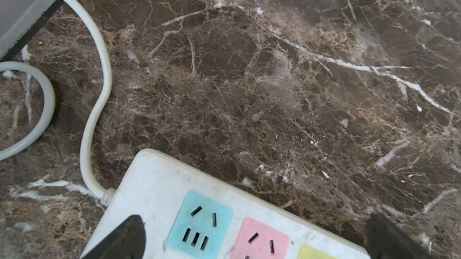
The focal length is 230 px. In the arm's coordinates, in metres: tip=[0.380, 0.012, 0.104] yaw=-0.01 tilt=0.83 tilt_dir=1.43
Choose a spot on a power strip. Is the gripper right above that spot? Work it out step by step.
Power strip: at (229, 248)
Where the gripper would land: (242, 213)
Gap right in the picture ~ -0.008 m
Gap up in the picture ~ -0.019 m
Picture right, in the arm's axes = (cos(yaw), sin(yaw)) = (cos(-0.01), sin(-0.01)) = (1.000, -0.010)
Picture up, in the arm's axes = (-sin(yaw), cos(yaw)) = (0.010, 1.000)
Move = gap right * picture right + gap up * picture up = -0.008 * (1.000, -0.010) + (-0.019) * (0.010, 1.000) = (-0.008, -0.019) m
Goal = tip + move = (0.380, 0.012) + (-0.008, -0.019) = (0.372, -0.007) m
Length of the move = sqrt((-0.008)**2 + (-0.019)**2) = 0.021 m
Lined up (within 0.02 m)? 0.021 >= 0.02, so no
